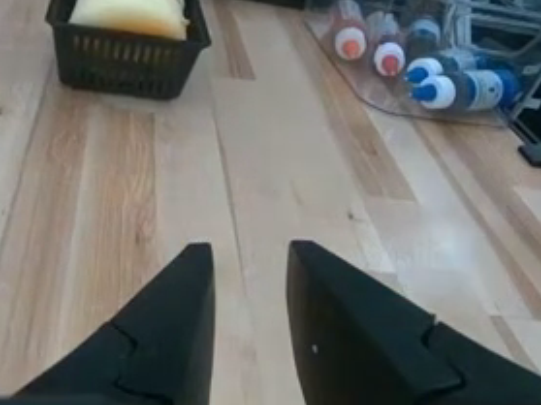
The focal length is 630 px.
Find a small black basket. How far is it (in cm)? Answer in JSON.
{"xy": [121, 62], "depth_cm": 44.4}
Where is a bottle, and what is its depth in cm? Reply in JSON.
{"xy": [464, 92], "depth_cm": 53.4}
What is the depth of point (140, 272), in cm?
31.1
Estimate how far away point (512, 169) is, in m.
0.488
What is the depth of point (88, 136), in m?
0.408
